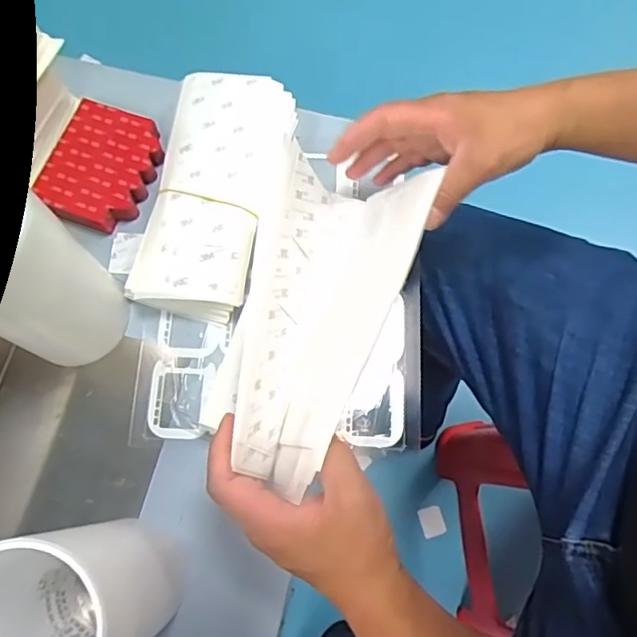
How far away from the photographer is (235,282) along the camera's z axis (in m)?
0.464

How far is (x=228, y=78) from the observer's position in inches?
20.33

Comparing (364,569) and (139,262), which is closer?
(364,569)

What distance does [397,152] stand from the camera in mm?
463

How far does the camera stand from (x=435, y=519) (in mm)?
987

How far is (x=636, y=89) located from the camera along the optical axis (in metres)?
0.376

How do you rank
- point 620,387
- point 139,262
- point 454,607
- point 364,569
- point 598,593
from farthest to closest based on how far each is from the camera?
point 454,607, point 139,262, point 620,387, point 598,593, point 364,569

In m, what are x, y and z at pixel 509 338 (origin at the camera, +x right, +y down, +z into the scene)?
(0.168, 0.018, 0.503)

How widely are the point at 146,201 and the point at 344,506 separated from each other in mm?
337

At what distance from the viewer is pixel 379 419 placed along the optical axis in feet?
1.543

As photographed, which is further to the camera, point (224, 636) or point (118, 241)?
point (118, 241)

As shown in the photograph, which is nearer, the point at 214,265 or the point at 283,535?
the point at 283,535

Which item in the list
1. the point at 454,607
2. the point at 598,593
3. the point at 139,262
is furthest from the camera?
the point at 454,607

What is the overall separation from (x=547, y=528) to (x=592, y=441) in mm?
77

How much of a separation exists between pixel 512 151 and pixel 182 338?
297 millimetres

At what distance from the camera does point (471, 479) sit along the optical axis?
839mm

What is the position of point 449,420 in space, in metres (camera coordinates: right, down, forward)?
(0.234, 0.182, 1.023)

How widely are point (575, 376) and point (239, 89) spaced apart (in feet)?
1.236

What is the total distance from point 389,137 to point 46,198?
29.8cm

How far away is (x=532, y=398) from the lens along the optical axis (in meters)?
0.480

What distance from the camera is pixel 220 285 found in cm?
46.2

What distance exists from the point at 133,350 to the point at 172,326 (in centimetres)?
3.8

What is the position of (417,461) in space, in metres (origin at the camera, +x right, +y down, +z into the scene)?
(0.177, 0.255, 1.019)
